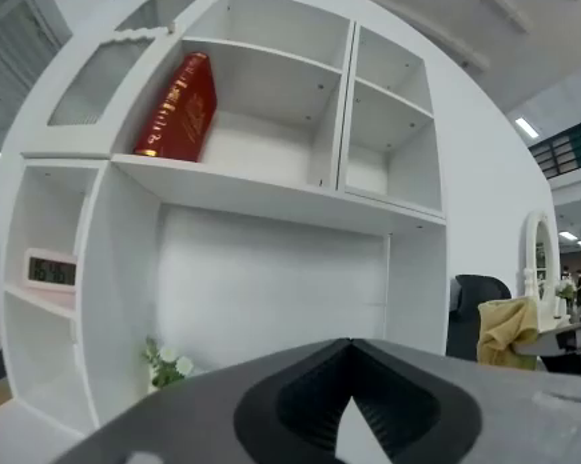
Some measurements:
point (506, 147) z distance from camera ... 803 mm
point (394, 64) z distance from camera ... 543 mm
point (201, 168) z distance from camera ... 324 mm
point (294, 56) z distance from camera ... 390 mm
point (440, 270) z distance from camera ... 382 mm
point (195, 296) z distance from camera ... 542 mm
